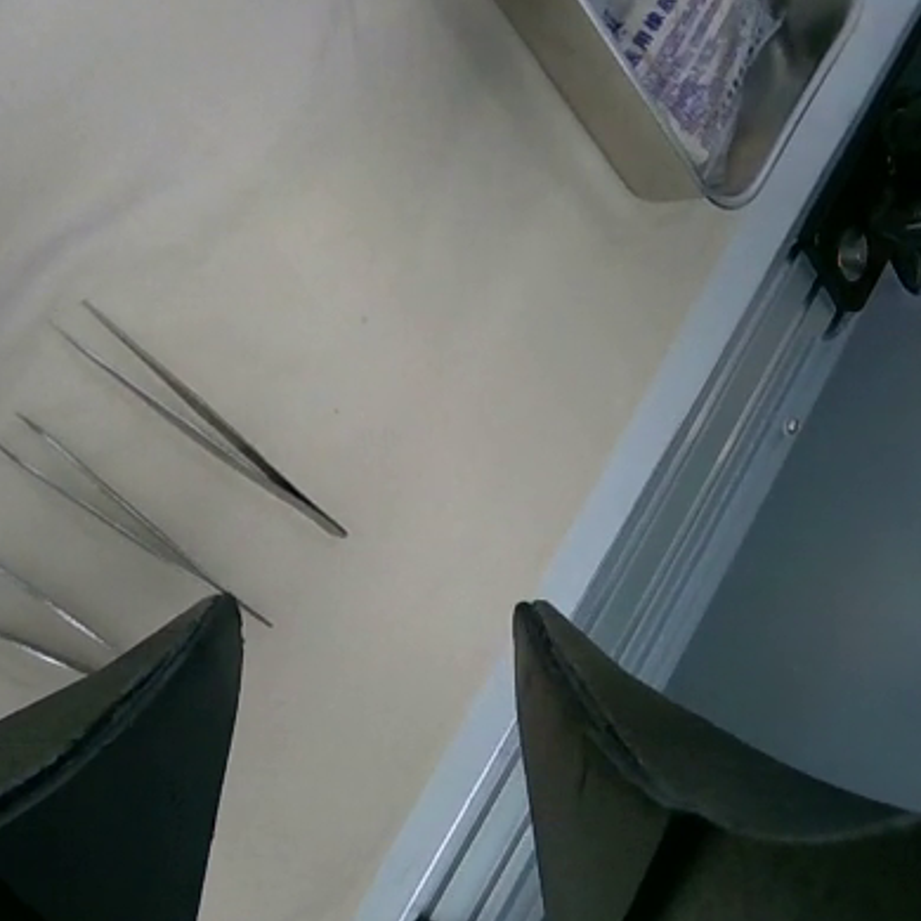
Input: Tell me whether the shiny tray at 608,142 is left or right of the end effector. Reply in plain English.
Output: In the photo, the shiny tray at 608,142 is found to the right of the gripper.
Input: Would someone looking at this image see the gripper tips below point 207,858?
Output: No.
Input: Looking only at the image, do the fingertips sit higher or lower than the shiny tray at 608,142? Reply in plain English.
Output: The fingertips are lower in the image.
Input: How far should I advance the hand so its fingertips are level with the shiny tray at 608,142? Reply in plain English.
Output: The shiny tray at 608,142 lies ahead of the gripper tips, along the gripper axis, by 0.303 m.
